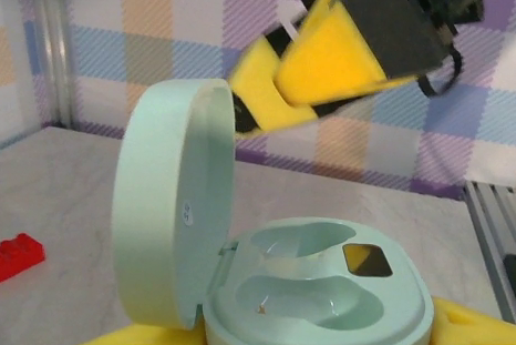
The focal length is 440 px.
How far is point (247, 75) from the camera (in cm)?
23.5
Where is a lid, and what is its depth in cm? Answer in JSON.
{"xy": [172, 204], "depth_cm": 5.4}
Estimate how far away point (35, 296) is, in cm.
40.4
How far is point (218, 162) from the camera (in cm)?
9.4
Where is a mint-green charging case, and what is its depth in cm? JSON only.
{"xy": [315, 306], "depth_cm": 7.3}
